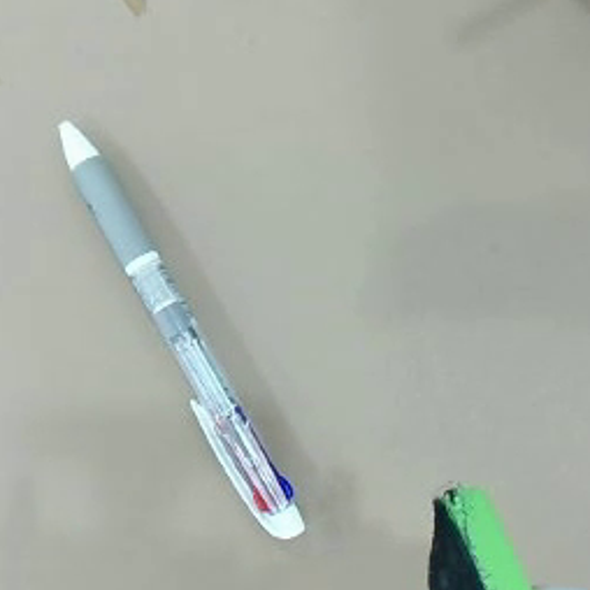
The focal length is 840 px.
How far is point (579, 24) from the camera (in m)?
0.24
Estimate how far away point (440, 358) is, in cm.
23.9
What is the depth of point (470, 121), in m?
0.24
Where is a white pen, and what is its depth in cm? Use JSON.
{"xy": [182, 328], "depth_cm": 24.2}
